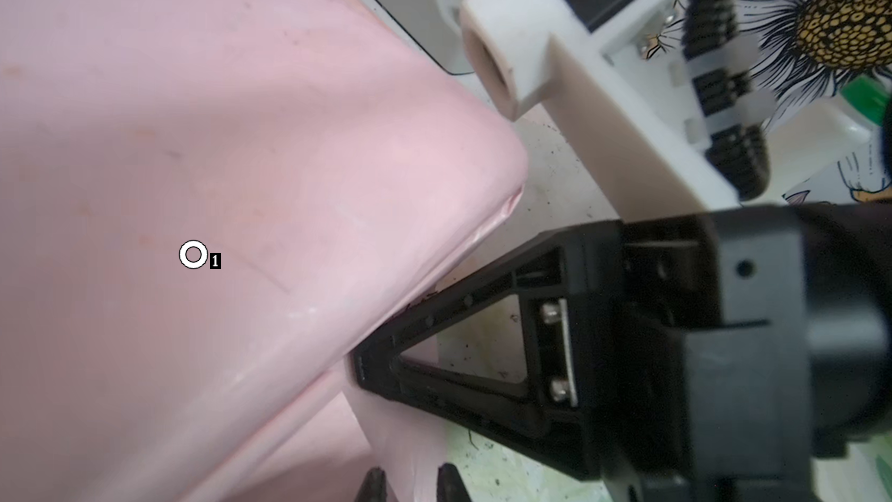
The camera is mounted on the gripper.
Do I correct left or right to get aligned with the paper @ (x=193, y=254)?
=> left
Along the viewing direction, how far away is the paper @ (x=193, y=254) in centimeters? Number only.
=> 5.3
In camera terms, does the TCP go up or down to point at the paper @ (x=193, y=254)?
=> up
